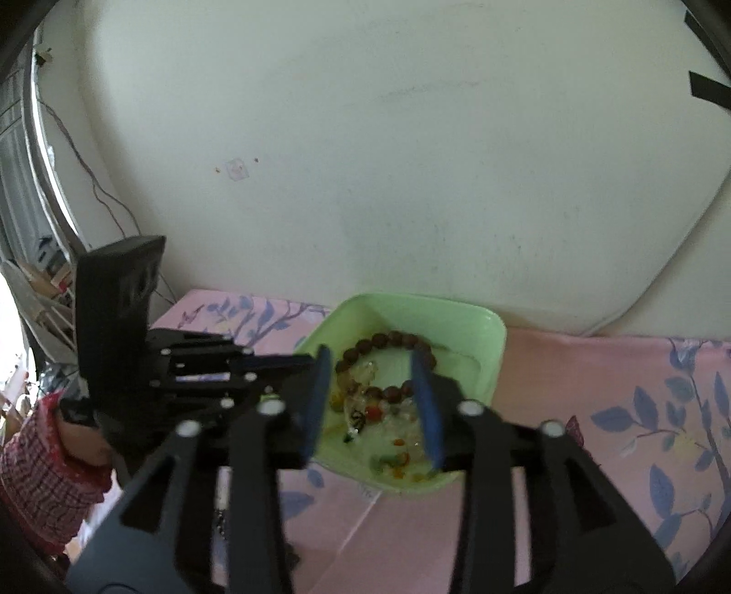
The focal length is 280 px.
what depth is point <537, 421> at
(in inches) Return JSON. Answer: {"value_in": 7.3}
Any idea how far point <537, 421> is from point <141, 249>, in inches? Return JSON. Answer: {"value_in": 11.8}
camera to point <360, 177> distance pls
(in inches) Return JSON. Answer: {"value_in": 8.7}
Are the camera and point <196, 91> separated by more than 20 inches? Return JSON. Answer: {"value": false}
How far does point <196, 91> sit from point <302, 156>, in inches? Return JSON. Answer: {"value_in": 6.9}
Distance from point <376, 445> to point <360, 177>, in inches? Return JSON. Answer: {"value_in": 8.8}
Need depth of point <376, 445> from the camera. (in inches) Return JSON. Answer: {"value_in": 8.2}
